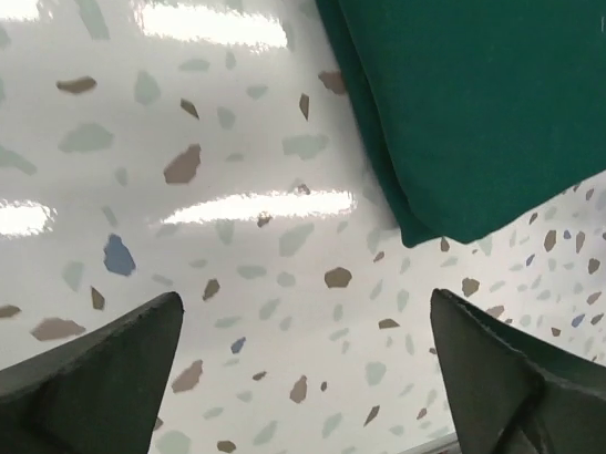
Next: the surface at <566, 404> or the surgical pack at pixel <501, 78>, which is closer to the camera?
The surface at <566, 404>.
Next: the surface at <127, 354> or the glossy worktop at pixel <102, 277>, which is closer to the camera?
The surface at <127, 354>.
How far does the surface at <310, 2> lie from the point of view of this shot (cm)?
20.6 centimetres.
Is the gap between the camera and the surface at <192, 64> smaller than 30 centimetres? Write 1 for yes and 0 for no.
1
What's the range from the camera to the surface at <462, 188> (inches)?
8.5 inches.
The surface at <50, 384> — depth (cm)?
7.9 centimetres.
